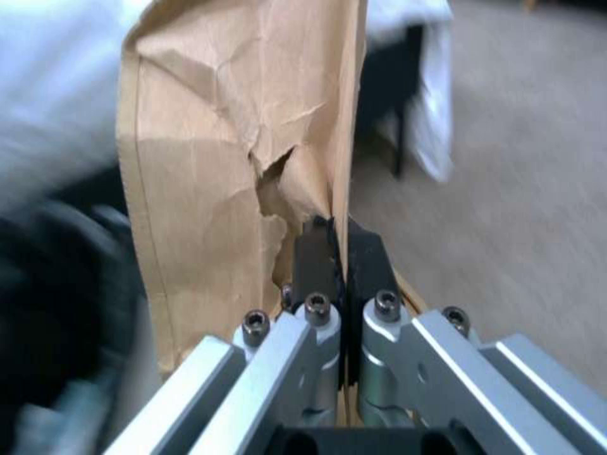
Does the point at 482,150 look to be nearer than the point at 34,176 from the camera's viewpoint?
No

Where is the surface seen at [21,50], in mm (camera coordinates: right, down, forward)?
(-360, -164, 387)

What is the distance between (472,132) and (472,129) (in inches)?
0.61

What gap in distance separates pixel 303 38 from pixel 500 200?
36.30 inches

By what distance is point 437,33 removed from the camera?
2.228 ft

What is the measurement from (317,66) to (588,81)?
1.602 metres

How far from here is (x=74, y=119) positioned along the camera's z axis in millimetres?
425

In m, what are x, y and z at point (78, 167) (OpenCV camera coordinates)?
(-0.339, -0.064, 0.454)

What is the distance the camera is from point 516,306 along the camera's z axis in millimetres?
660

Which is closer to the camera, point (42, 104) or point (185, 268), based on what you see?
point (185, 268)

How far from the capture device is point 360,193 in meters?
0.960

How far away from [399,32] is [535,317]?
0.534 m

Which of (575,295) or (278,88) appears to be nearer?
(278,88)

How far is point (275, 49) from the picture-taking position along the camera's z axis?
0.434 ft

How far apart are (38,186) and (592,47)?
200.9cm

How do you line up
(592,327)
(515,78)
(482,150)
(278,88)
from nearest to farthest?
(278,88) → (592,327) → (482,150) → (515,78)

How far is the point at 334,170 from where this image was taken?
0.419 feet

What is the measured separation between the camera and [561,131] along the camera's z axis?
103.9cm

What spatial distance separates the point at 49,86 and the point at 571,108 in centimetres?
149.3

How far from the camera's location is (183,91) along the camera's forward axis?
13.5 cm

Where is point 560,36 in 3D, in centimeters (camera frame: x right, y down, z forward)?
(125.2, -69.1, 151.7)

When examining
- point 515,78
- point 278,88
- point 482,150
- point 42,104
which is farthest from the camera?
point 515,78

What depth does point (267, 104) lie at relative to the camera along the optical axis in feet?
0.439
